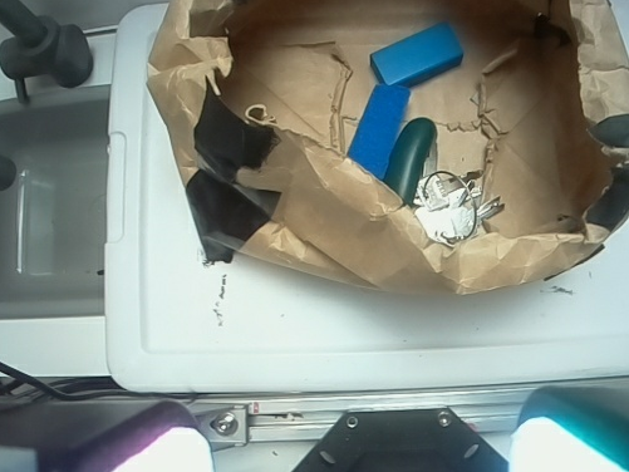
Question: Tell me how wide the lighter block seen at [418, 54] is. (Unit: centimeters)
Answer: 3.5

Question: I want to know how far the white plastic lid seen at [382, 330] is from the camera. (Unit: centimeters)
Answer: 28.3

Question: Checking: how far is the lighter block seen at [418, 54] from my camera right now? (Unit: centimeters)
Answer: 29.1

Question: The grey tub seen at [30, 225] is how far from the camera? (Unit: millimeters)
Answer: 312

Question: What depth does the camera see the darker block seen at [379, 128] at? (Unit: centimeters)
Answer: 28.1

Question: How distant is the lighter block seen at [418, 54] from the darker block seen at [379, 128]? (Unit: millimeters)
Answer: 66

